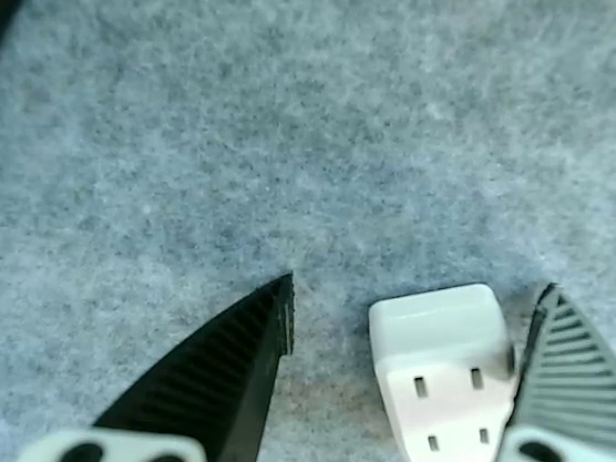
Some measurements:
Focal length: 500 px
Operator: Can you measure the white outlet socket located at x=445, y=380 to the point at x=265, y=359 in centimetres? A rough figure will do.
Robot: About 4 cm.
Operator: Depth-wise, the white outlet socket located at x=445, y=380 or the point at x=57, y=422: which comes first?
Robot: The white outlet socket located at x=445, y=380.
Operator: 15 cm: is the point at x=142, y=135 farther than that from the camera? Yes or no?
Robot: No.
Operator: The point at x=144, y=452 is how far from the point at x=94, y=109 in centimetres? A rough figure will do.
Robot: About 7 cm.
